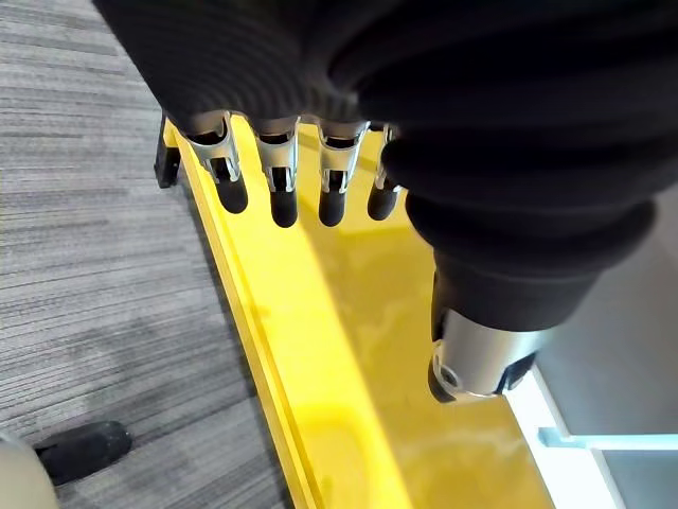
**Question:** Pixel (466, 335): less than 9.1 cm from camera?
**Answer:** No

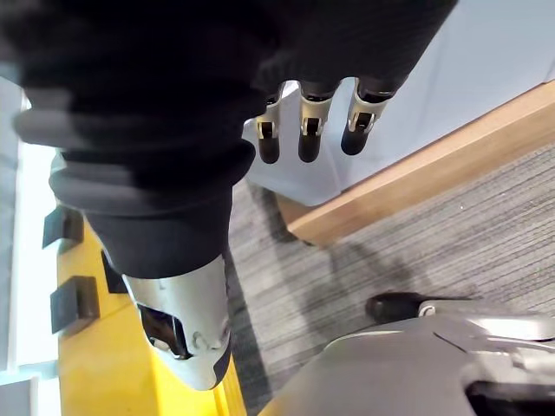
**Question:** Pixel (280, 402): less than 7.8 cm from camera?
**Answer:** No

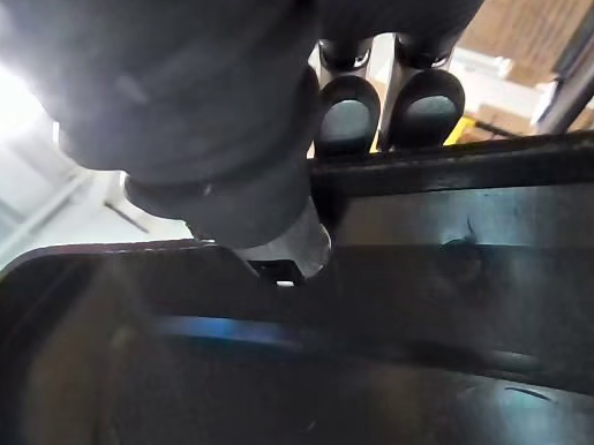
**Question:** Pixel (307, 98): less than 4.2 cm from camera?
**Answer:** No

